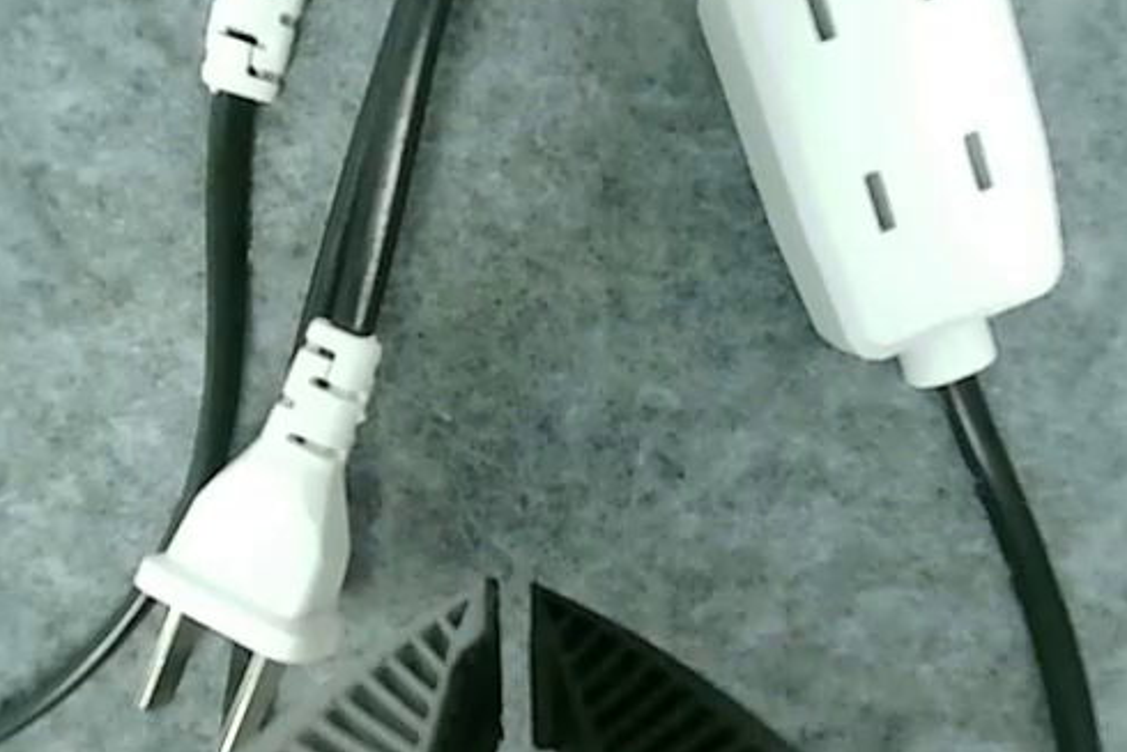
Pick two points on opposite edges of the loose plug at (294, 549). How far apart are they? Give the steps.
Real span ≈ 1.7 cm
Endpoints: (207, 487), (342, 583)
Apparent span = √((342 - 207)² + (583 - 487)²) = 166 px
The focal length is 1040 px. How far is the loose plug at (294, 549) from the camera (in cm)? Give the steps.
Depth = focal length · real span / apparent span = 1040 · 1.7 / 166 = 10.7 cm
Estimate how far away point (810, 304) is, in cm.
11.4
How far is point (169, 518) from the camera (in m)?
0.119
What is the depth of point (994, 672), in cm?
12.3
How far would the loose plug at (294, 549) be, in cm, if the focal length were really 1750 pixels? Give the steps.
Depth = focal length · real span / apparent span = 1750 · 1.7 / 166 = 17.9 cm
